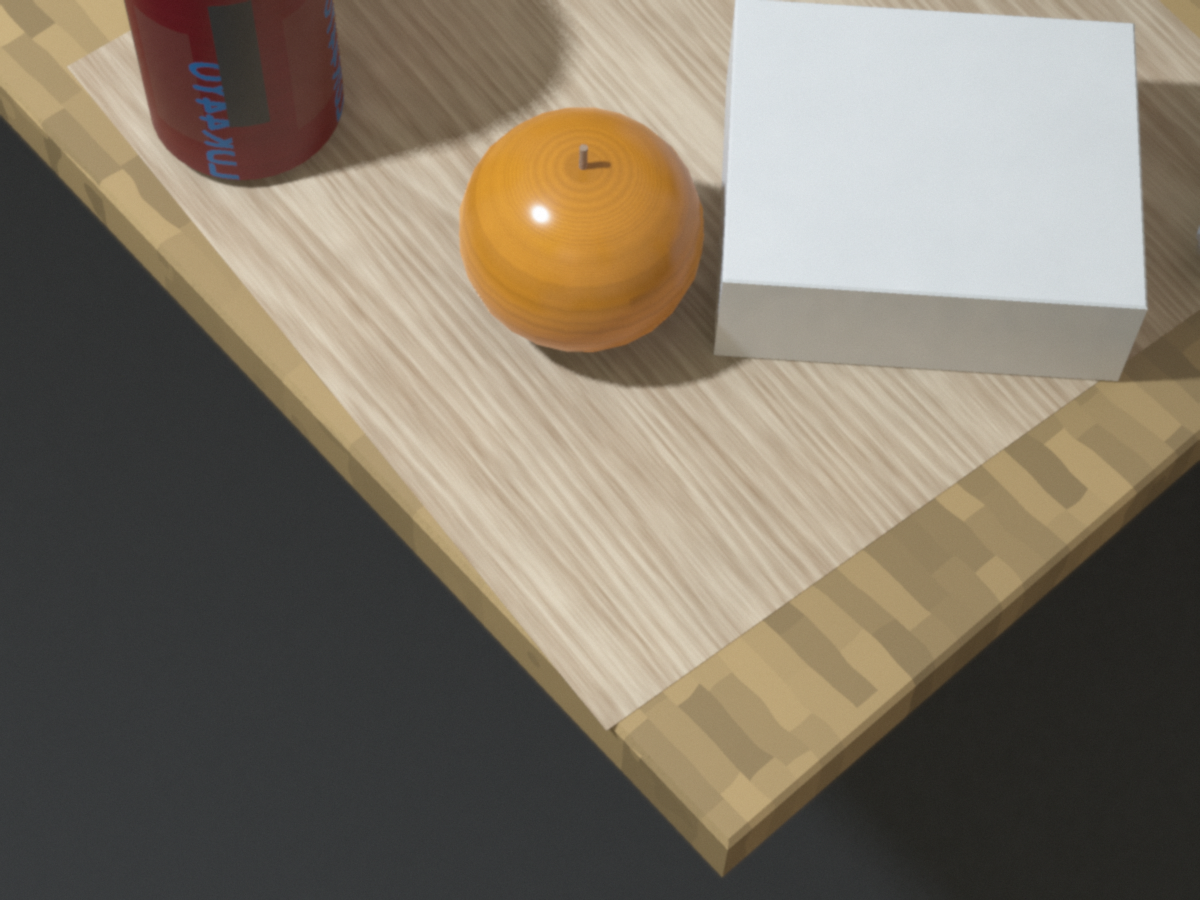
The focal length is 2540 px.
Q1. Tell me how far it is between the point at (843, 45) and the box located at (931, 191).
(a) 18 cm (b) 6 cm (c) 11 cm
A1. b

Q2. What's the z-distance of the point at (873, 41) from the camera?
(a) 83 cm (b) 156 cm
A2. a

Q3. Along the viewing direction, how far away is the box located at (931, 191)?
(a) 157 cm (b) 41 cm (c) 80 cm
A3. c

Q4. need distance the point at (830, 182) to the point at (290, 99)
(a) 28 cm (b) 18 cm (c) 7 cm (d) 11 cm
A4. b

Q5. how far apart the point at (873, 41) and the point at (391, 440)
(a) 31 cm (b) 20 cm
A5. b

